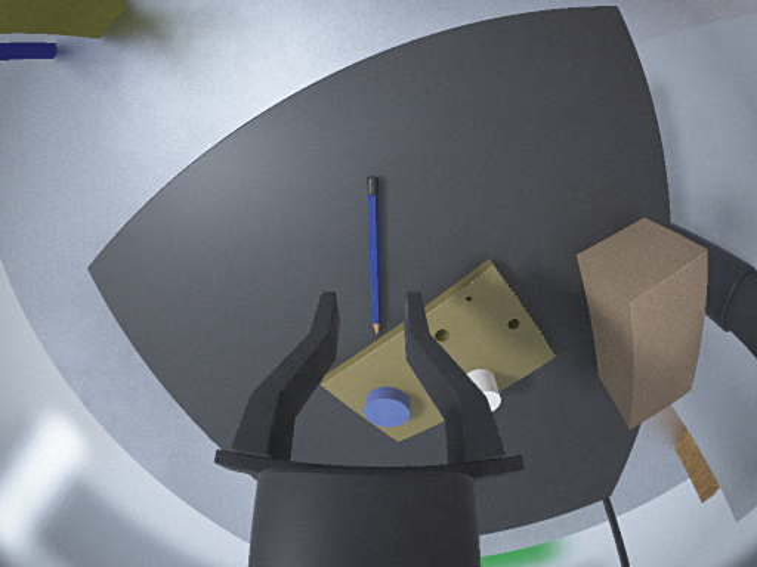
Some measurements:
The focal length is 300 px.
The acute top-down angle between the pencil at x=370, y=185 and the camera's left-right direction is 89 deg.
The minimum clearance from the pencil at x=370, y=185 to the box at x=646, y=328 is 0.154 m.
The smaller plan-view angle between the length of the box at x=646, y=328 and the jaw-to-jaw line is 59 deg.
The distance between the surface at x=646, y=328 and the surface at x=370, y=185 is 0.207 m.
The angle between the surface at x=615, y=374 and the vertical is 0 deg.
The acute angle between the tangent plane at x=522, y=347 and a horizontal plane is 0 deg.
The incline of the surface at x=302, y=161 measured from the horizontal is 0 deg.
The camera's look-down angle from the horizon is 64 deg.
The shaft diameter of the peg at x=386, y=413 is 0.041 m.
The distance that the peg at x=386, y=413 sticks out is 0.015 m.
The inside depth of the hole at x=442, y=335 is 0.008 m.
